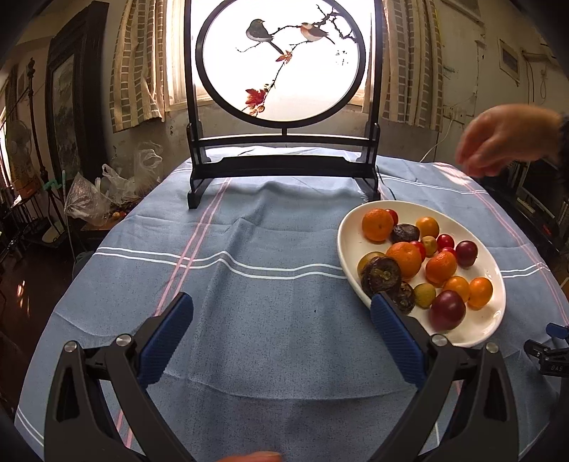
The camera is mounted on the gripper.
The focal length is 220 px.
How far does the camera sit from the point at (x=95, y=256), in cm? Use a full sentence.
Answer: Along the camera's viewing axis, the point at (x=95, y=256) is 24.7 centimeters out.
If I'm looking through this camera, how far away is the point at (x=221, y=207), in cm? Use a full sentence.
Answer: In camera coordinates, the point at (x=221, y=207) has a depth of 36.1 centimeters.
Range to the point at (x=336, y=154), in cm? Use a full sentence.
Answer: The point at (x=336, y=154) has a depth from the camera of 56.8 centimeters.
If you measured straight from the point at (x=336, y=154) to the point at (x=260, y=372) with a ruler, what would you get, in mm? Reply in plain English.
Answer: Straight-line distance, the point at (x=336, y=154) to the point at (x=260, y=372): 557 millimeters.
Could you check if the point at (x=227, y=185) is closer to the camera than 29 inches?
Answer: yep
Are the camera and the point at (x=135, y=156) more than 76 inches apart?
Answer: nope
